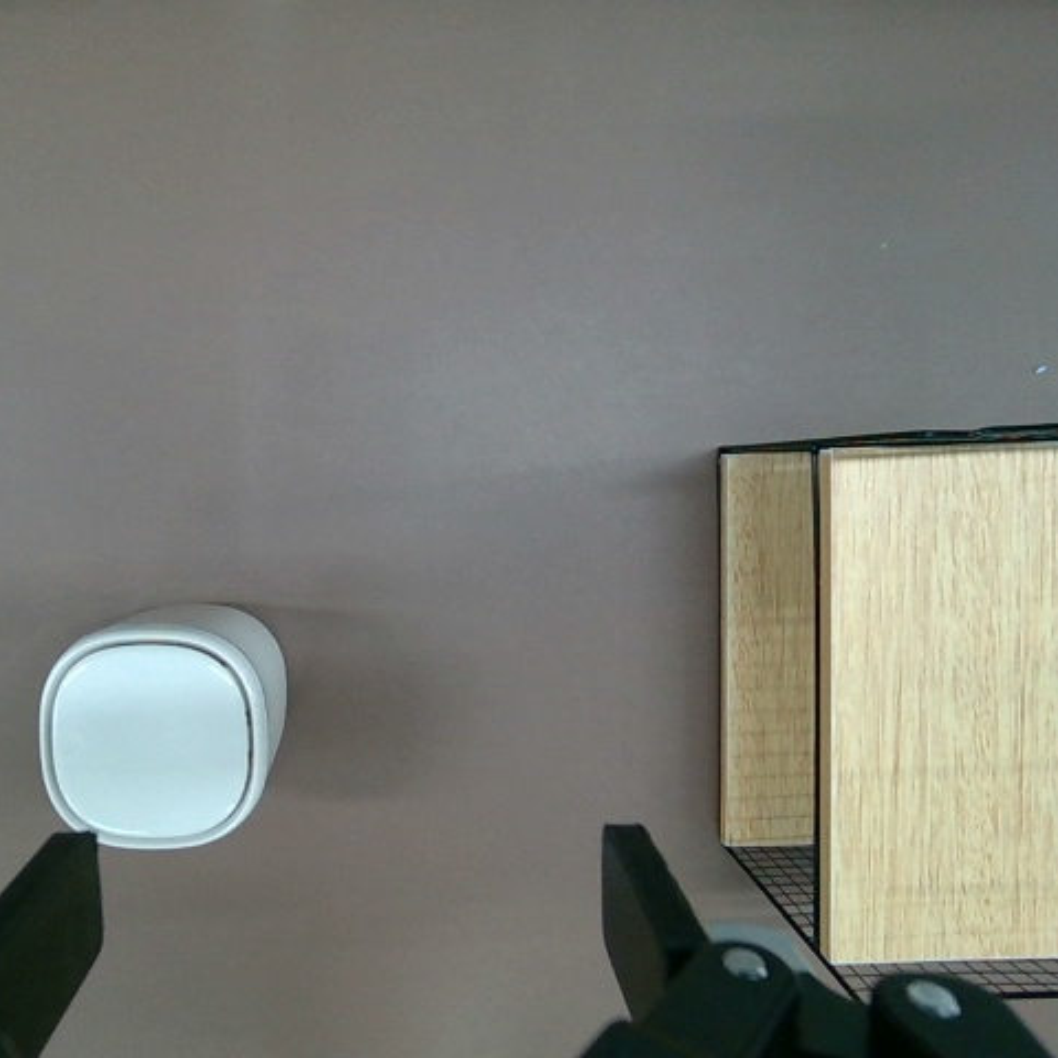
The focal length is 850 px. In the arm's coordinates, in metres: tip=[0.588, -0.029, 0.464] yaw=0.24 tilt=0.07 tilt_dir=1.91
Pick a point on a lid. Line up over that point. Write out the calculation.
Lid: pixel (146, 721)
Going straight down, the gripper lands at: (408, 563)
Error right in the image ~ -0.153 m
Error up in the image ~ -0.077 m
Image right, in the arm's axes = (cos(yaw), sin(yaw)) = (cos(0.24), sin(0.24)) = (0.971, 0.238)
Image up, in the arm's axes = (-sin(yaw), cos(yaw)) = (-0.238, 0.971)
Move = error right * image right + error up * image up = -0.153 * (0.971, 0.238) + (-0.077) * (-0.238, 0.971) = (-0.130, -0.111) m
Goal = tip + move = (0.588, -0.029) + (-0.130, -0.111) = (0.458, -0.140) m
Length of the move = sqrt((-0.130)**2 + (-0.111)**2) = 0.171 m
Lined up before the move (within 0.02 m)? 0.171 >= 0.02, so no
